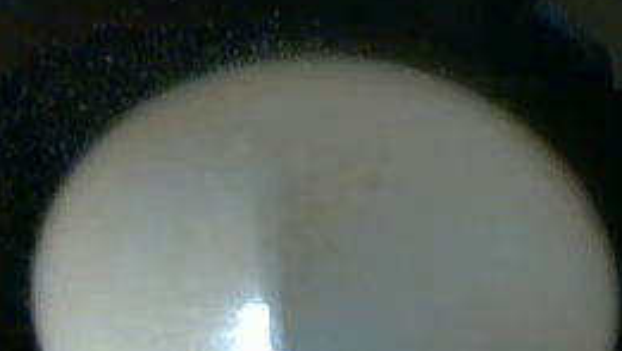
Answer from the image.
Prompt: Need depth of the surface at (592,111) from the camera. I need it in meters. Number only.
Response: 0.068

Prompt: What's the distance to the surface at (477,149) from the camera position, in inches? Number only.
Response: 2.8

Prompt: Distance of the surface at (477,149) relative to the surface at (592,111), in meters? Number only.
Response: 0.010

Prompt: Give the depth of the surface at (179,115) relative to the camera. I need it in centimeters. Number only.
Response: 7.1

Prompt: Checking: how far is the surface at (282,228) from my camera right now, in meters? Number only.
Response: 0.075

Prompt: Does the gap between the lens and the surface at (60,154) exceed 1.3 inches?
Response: Yep.

